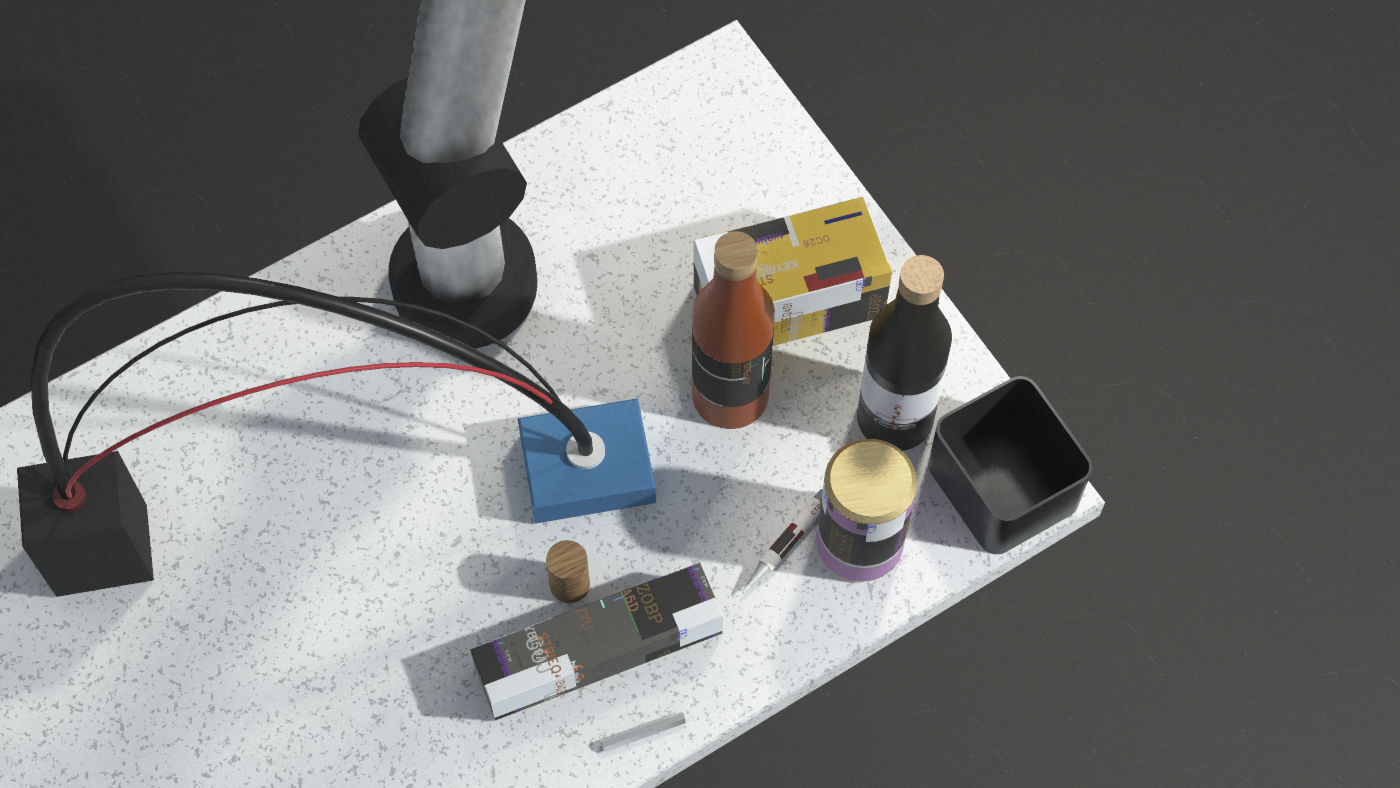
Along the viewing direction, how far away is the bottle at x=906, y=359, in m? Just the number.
1.69
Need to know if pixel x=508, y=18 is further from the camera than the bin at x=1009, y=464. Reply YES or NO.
NO
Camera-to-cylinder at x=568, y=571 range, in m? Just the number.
1.72
